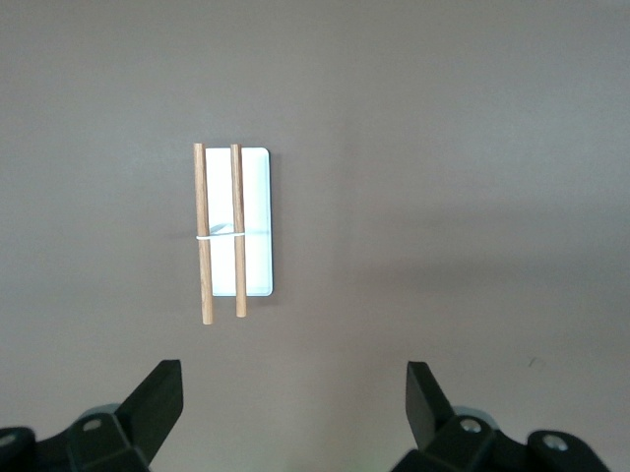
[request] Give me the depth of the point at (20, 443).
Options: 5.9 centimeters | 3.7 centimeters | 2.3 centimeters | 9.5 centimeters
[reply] 9.5 centimeters
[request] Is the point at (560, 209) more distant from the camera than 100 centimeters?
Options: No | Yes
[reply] No
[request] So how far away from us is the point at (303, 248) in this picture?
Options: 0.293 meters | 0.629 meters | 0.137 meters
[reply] 0.629 meters
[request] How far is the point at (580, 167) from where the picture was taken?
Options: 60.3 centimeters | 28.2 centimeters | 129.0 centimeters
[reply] 60.3 centimeters
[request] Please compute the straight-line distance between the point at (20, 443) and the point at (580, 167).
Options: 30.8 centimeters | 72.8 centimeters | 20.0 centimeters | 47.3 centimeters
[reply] 72.8 centimeters
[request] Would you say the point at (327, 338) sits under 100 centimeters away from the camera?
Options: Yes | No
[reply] Yes
